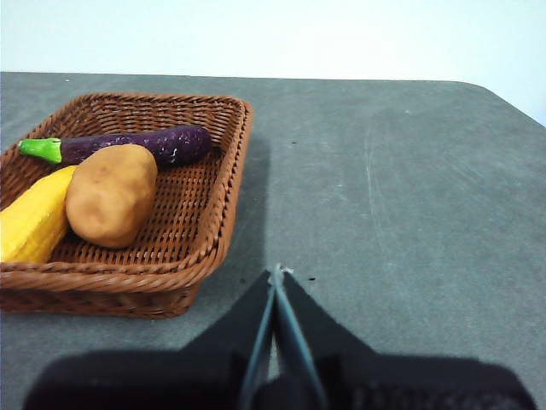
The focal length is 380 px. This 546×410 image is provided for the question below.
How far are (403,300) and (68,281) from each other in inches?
8.58

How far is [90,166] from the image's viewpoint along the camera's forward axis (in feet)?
0.92

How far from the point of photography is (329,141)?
1.647 feet

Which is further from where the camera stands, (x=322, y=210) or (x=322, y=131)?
(x=322, y=131)

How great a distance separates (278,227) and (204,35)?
47.2cm

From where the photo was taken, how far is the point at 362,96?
2.167ft

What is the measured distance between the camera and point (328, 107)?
60.9 centimetres

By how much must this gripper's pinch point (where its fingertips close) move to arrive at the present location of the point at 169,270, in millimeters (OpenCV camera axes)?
(-62, 7, 89)

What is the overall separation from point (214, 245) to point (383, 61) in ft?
2.00

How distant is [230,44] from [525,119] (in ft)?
1.63

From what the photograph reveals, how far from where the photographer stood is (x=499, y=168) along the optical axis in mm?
456

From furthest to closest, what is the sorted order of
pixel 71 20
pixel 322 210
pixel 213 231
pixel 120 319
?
pixel 71 20
pixel 322 210
pixel 120 319
pixel 213 231

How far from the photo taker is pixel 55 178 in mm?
298

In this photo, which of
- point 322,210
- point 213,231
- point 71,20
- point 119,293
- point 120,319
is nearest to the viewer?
point 119,293

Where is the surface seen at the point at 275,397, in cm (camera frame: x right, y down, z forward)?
(-0.1, 4.5, 9.1)

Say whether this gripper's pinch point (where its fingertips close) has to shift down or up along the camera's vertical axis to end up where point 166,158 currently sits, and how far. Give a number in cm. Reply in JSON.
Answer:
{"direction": "up", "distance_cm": 7.3}

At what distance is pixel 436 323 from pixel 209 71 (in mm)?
600

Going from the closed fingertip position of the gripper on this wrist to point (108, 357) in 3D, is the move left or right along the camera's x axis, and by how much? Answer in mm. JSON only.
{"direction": "left", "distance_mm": 26}

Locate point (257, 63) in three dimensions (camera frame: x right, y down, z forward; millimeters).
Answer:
(-41, -256, 705)

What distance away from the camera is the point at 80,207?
265mm

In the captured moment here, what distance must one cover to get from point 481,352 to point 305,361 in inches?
8.62

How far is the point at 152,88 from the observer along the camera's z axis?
0.65 metres

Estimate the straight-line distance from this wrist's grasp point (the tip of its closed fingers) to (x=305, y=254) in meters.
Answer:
0.20

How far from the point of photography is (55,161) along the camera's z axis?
1.059 feet

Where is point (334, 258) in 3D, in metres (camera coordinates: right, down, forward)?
(0.045, 0.045, 0.316)

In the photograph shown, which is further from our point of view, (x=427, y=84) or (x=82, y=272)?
(x=427, y=84)
